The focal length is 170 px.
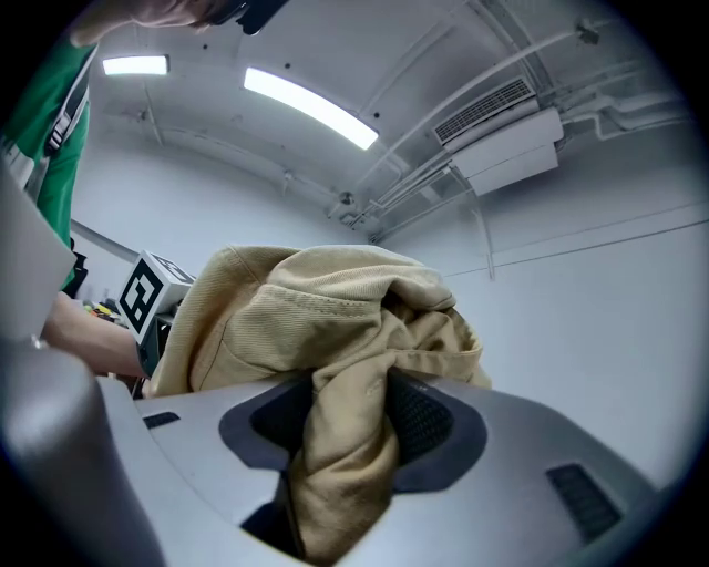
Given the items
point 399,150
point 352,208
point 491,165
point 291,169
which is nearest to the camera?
point 491,165

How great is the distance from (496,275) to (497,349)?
0.609 meters

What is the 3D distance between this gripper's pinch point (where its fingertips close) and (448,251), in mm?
1901

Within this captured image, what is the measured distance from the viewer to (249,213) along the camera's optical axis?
1845 mm

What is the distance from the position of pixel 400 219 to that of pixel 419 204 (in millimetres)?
390

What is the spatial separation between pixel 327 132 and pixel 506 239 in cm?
209.2

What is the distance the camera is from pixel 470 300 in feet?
4.265

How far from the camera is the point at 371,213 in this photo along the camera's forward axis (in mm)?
2254

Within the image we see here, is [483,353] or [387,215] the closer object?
[483,353]

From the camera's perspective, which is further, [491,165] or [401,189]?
[401,189]

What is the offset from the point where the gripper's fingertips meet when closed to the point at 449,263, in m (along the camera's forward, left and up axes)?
(1.496, -0.999, 0.309)

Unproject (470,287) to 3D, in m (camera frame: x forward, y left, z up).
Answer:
(1.337, -1.048, 0.001)

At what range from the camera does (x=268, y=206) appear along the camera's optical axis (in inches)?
77.60

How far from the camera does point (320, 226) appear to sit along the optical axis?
2.355 metres

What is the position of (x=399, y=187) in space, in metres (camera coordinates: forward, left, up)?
(1.755, -0.527, 1.172)

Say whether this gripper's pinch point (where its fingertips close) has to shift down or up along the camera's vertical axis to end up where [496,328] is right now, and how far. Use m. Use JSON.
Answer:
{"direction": "down", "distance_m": 0.261}

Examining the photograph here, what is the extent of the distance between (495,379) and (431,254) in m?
1.415

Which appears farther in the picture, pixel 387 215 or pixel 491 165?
pixel 387 215

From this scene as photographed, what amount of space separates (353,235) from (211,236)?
6.630 ft

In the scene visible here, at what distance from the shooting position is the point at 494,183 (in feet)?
3.594

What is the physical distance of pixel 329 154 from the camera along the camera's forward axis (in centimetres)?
169.1

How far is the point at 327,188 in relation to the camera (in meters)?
1.974

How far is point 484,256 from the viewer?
4.237 feet

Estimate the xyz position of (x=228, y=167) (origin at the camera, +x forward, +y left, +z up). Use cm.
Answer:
(168.8, 173.7, 165.8)

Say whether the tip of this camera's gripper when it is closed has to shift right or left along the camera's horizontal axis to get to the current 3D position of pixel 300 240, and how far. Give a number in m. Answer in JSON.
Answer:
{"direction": "left", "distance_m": 0.729}

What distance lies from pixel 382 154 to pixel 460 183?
899 millimetres

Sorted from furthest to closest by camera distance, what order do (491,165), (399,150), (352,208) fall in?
(352,208) → (399,150) → (491,165)
